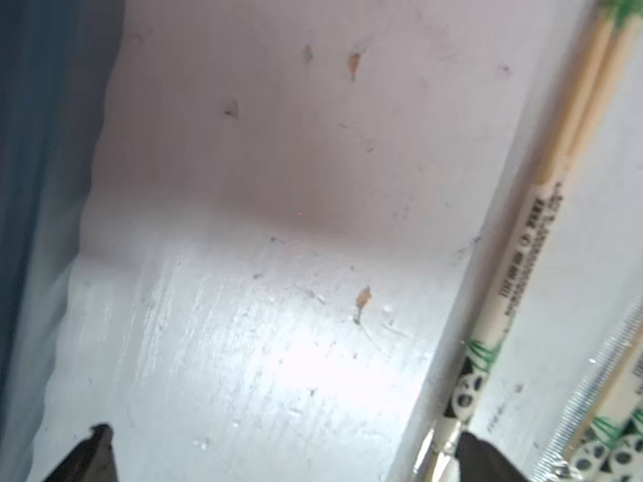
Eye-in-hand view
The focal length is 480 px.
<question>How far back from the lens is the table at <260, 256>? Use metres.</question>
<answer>0.132 metres</answer>
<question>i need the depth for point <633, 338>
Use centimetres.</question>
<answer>15.0 centimetres</answer>
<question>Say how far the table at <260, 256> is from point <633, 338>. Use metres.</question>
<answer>0.109 metres</answer>
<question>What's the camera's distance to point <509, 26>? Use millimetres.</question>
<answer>123 millimetres</answer>
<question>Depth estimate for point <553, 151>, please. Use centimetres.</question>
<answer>13.3 centimetres</answer>
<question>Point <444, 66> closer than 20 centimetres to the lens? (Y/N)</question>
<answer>Y</answer>
